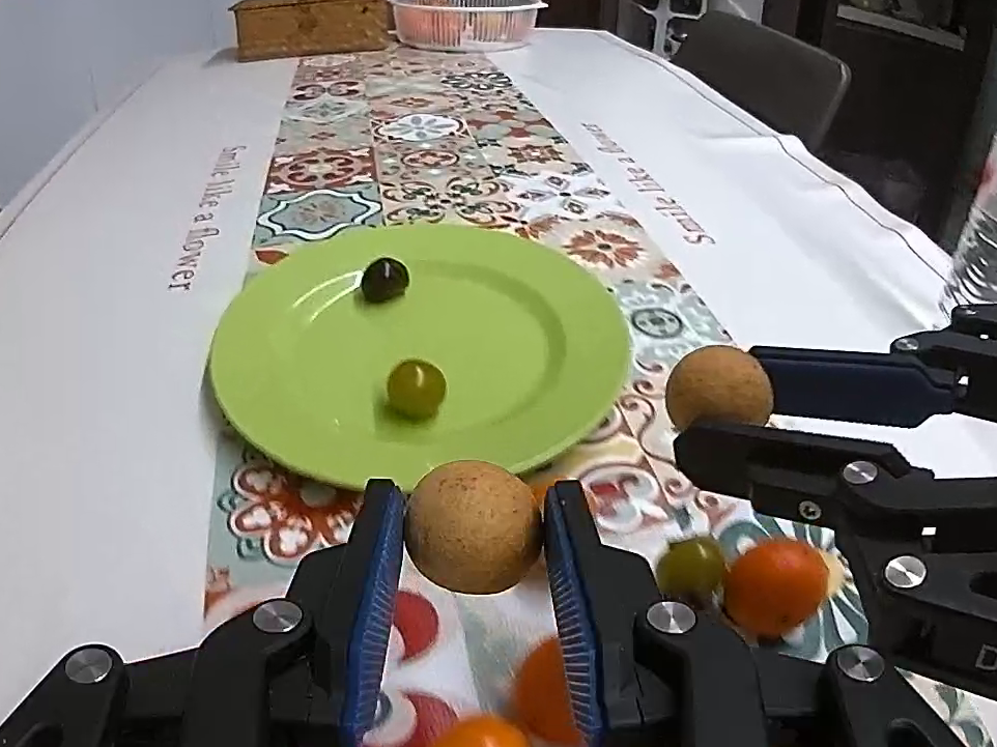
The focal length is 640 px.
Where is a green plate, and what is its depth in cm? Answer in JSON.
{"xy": [533, 379], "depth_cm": 32.3}
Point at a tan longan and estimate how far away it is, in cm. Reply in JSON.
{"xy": [476, 529], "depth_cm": 11.5}
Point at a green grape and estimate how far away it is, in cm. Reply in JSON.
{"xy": [416, 386], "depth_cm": 28.9}
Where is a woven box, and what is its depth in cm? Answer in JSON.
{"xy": [310, 22], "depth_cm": 92.3}
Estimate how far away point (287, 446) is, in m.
0.266
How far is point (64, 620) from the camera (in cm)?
20.5
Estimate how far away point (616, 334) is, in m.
0.330
